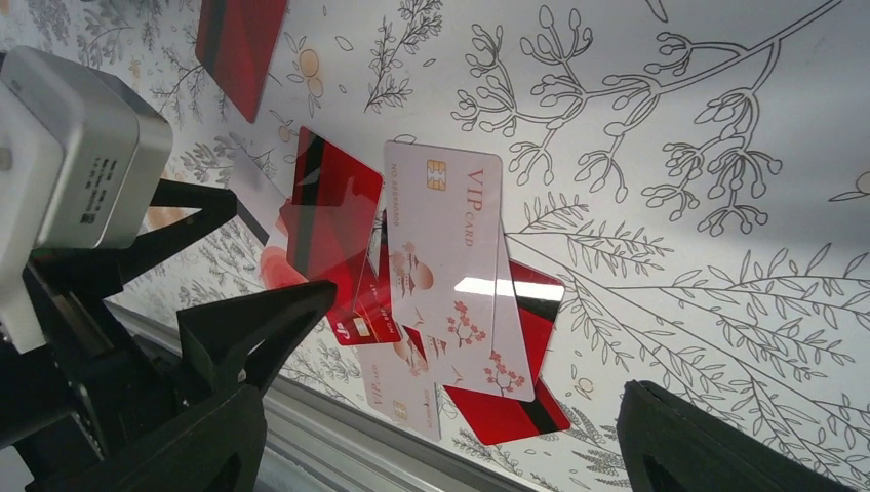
What advance is still needed to bring the fingertips level with the white VIP card at x=442, y=179? 9 cm
Find the offset of the red card at x=240, y=23 from the fingertip point, expressed in the gripper frame. 10 cm to the left, then 8 cm up, then 16 cm forward
